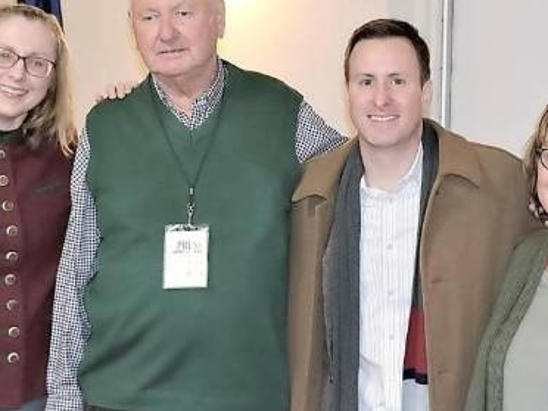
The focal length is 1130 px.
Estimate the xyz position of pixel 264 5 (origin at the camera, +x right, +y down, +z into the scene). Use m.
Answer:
(-0.03, -0.64, 3.64)

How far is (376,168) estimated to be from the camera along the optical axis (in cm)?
211

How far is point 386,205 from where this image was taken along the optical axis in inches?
82.8

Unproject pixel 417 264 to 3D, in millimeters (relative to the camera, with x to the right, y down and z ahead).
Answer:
(261, 107, 2041)

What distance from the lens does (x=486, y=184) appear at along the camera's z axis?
2.07m

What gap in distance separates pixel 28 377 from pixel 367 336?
711 mm

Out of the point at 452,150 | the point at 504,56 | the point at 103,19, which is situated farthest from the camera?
the point at 103,19

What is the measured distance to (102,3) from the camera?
408cm

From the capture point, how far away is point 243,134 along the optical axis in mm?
2197

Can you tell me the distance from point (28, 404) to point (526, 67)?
164 cm

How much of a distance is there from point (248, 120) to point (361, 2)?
1.33 metres

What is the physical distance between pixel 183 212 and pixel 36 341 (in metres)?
0.44

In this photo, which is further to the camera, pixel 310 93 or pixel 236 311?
pixel 310 93

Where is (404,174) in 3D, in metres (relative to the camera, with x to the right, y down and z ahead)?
(0.25, -0.06, 2.11)

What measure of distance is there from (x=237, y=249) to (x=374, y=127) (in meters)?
0.35

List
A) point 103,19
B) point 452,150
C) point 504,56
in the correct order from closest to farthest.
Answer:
1. point 452,150
2. point 504,56
3. point 103,19

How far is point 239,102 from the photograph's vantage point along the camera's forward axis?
2231 millimetres

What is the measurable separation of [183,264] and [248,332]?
177mm

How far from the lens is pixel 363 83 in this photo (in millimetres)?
2082

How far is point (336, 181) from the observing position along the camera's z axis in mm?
2116

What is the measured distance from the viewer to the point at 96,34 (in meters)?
4.10

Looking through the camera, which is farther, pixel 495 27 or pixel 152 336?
pixel 495 27

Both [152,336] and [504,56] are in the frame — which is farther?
[504,56]
